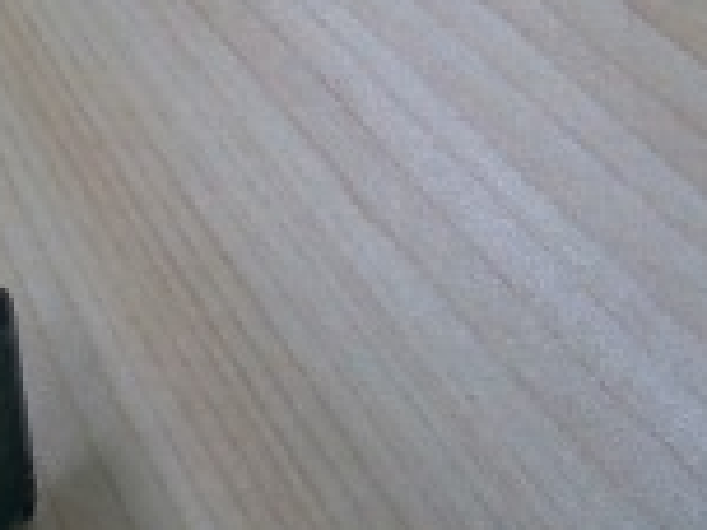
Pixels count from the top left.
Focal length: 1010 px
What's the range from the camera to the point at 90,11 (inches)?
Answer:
5.1 in.
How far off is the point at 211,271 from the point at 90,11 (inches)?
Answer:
1.6 in.
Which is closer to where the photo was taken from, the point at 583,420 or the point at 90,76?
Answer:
The point at 583,420.
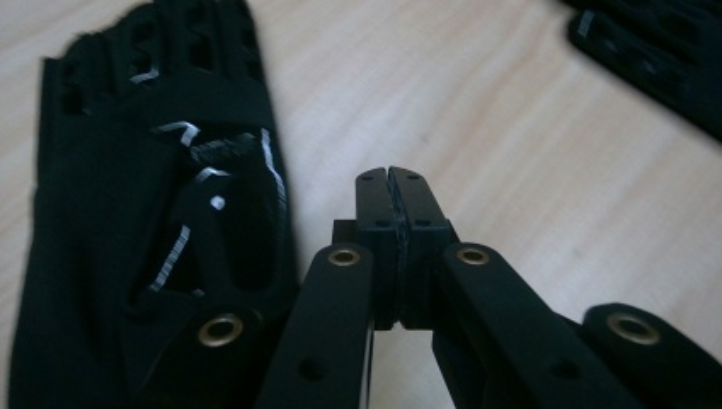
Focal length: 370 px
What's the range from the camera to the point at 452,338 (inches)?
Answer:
3.0 in.
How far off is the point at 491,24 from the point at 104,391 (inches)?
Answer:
8.7 in.
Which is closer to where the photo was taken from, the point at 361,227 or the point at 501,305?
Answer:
The point at 501,305.
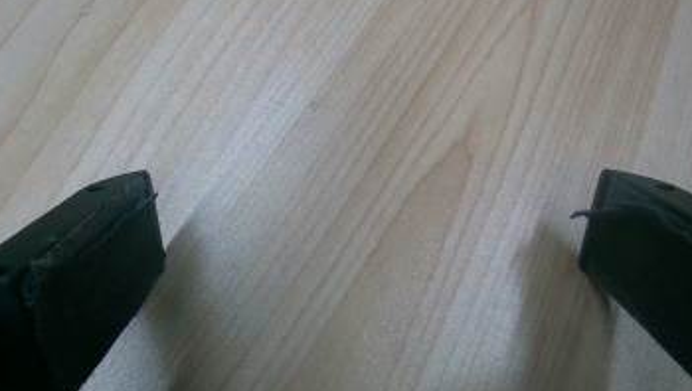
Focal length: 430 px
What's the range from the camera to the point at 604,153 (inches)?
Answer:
4.3 in.
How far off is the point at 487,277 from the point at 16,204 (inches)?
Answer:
4.4 in.
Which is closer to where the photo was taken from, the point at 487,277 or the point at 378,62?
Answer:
The point at 487,277.
